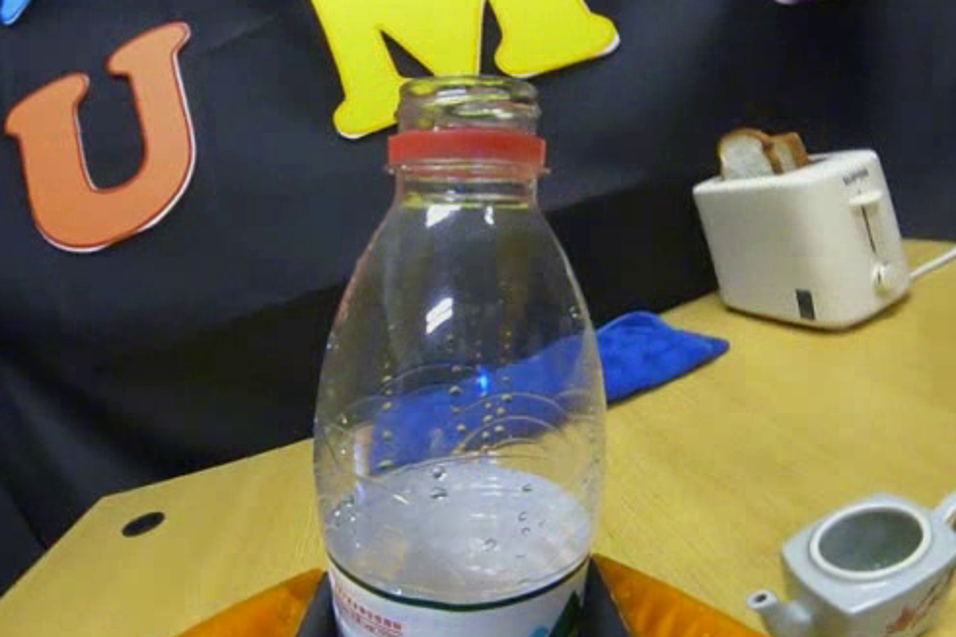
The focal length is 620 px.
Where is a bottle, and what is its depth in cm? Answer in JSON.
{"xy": [460, 374], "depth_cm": 10.0}
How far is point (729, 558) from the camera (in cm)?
26.8
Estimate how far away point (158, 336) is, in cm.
67.8
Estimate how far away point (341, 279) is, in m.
0.657
